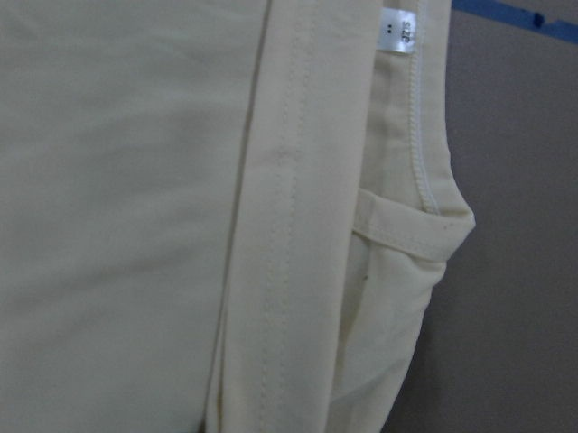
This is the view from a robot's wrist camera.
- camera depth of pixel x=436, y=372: 16.5 cm
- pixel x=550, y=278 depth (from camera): 17.7 cm
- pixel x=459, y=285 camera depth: 17.2 cm
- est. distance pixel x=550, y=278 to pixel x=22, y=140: 21.7 cm
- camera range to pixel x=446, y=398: 16.4 cm
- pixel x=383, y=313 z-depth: 16.3 cm
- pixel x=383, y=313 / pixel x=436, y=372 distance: 3.2 cm
